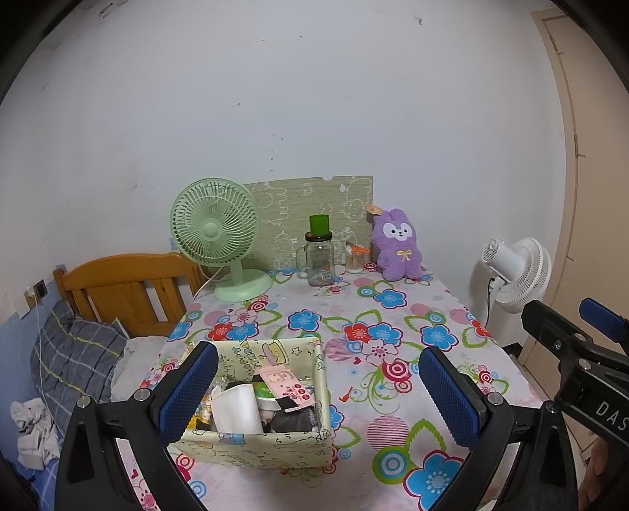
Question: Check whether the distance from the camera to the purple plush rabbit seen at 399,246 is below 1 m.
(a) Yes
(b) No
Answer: a

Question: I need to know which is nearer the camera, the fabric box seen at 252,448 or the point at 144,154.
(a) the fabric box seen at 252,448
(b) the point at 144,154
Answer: a

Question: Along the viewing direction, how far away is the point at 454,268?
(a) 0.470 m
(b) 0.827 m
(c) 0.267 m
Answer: b

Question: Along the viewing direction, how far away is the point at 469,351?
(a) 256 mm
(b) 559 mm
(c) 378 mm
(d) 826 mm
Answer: c

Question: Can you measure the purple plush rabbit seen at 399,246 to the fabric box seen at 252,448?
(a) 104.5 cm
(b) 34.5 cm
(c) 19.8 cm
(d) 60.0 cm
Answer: d

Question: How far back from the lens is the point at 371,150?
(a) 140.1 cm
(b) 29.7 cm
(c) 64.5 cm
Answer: c

